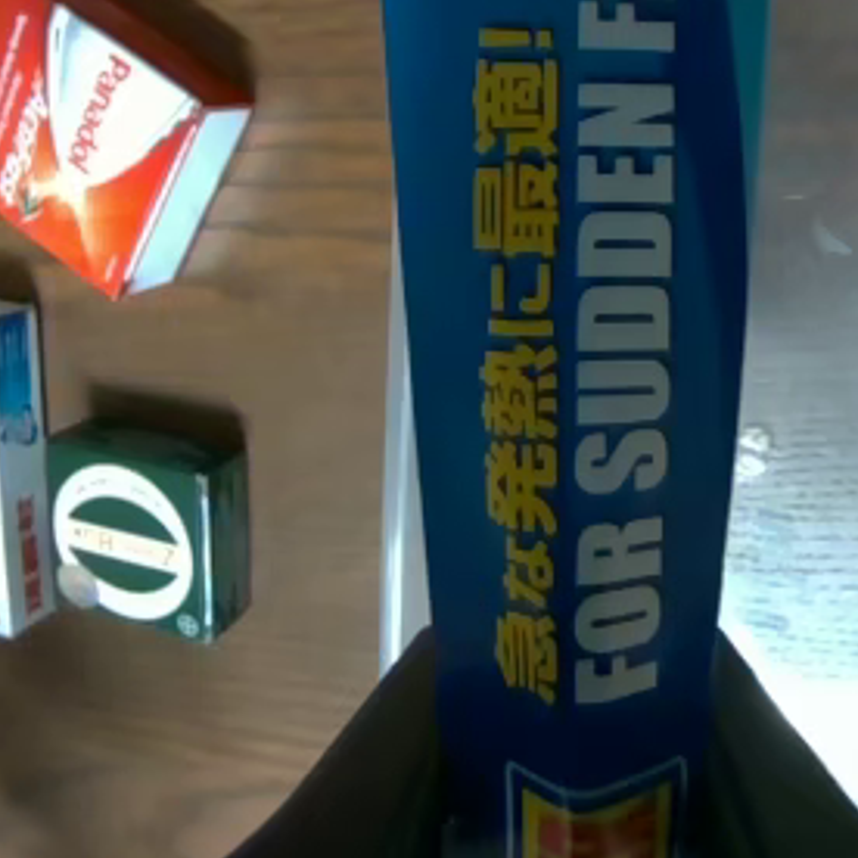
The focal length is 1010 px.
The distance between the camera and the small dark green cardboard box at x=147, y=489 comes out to three hundred twenty-five millimetres.
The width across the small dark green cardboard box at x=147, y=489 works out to sixty-five millimetres.
